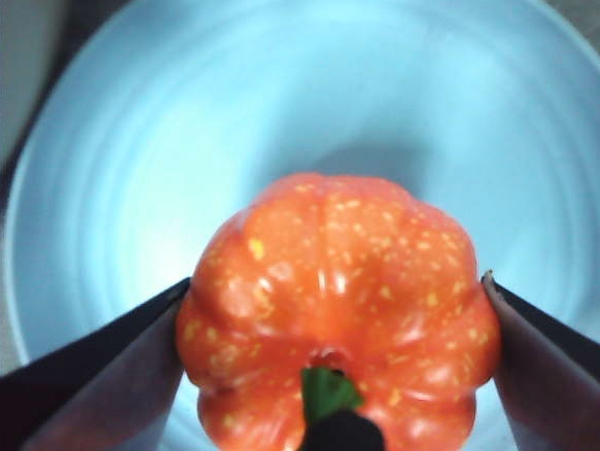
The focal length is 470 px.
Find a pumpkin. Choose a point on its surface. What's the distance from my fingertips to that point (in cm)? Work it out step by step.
Where the fingertips would meet: pixel (337, 290), depth ≈ 13.4 cm
Pumpkin: pixel (335, 306), depth ≈ 9.3 cm
Forward = object depth − fingertip depth = 9.3 − 13.4 = -4.1 cm
Right of the fingertips ≈ 0.0 cm
Down from the fingertips ≈ -0.5 cm
Distance = √(forward² + right² + down²) = √((-4.1)² + 0.0² + (-0.5)²) = 4.1 cm
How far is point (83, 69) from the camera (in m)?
0.141
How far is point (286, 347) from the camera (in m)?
0.094
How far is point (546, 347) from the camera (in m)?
0.096
